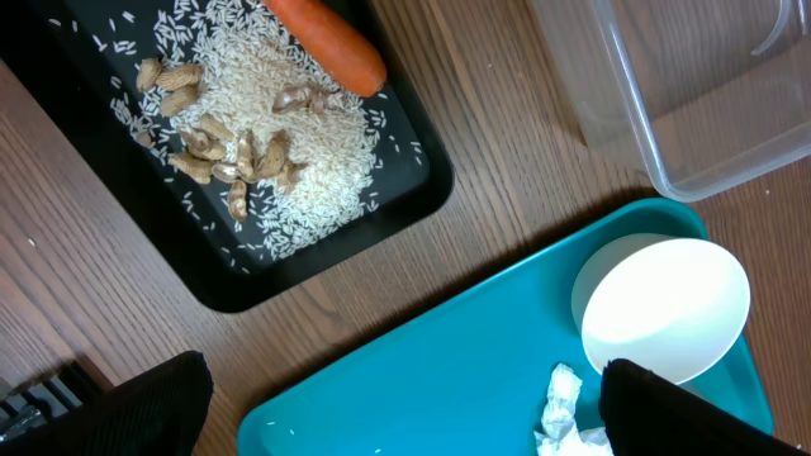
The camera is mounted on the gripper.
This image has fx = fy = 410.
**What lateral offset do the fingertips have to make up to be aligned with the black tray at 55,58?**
Around 210 mm to the left.

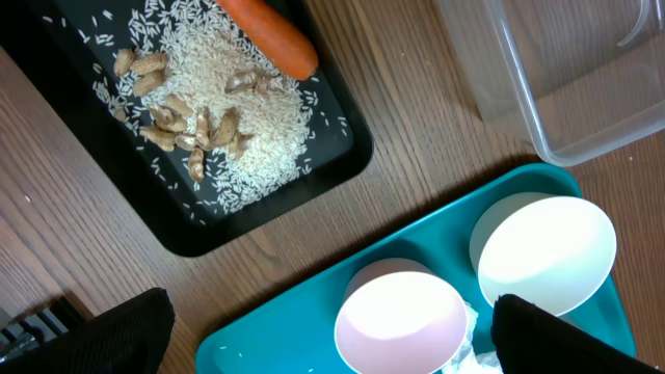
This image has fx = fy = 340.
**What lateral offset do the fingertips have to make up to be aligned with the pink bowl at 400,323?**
Around 70 mm to the right.

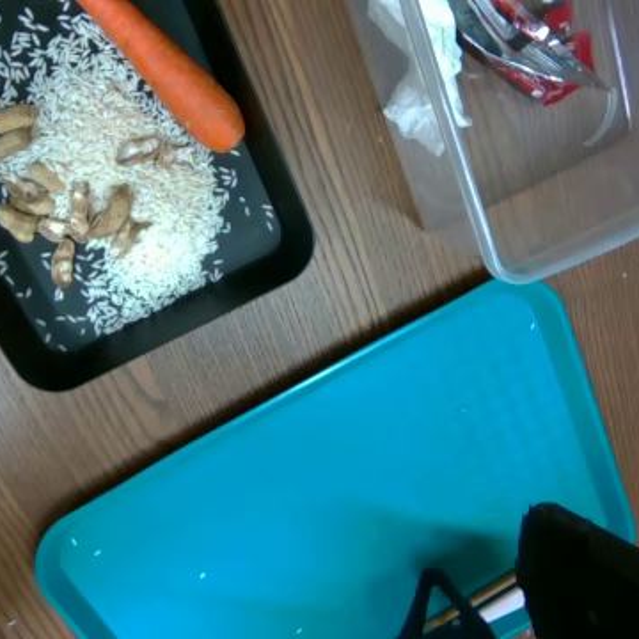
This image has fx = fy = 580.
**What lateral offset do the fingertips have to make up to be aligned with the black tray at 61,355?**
Around 116 mm to the left.

